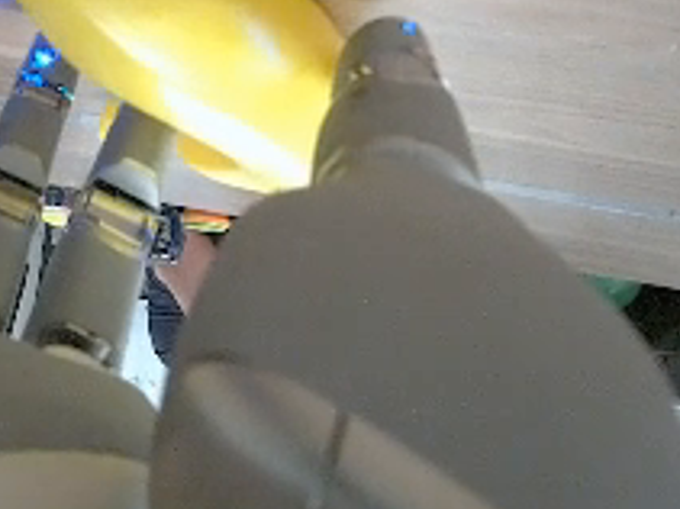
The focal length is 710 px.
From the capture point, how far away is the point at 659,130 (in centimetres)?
25.7

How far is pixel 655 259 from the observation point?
1.809ft

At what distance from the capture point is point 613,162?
303 mm

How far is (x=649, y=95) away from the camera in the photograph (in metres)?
0.223
